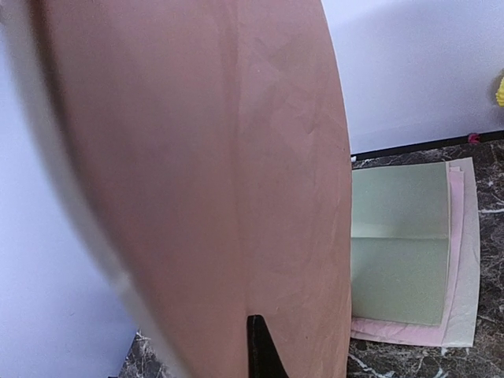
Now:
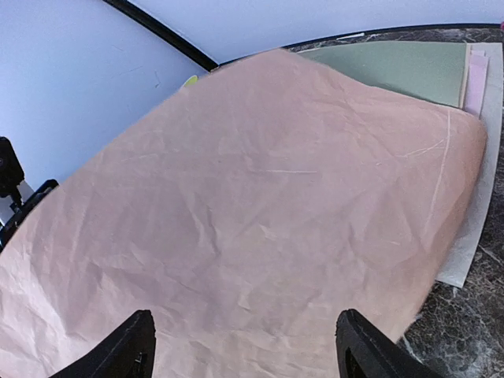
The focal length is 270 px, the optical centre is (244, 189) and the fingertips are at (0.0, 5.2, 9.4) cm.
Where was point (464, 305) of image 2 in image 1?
[476, 357]
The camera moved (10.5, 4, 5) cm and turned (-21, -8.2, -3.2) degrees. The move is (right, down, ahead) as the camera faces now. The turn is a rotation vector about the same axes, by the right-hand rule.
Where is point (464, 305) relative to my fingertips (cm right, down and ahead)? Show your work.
In image 1: (476, 357)
Lens distortion: too large to triangulate
Depth by eye ≈ 15.9 cm
Right of the camera ≈ 18.3 cm
Down from the camera ≈ 9.7 cm
From the fingertips = (right, down, depth) − fingertips = (18.3, 9.7, 15.9) − (0.0, 5.2, 9.4) = (18.3, 4.5, 6.5) cm
If I closed now, would that point be between the fingertips? no
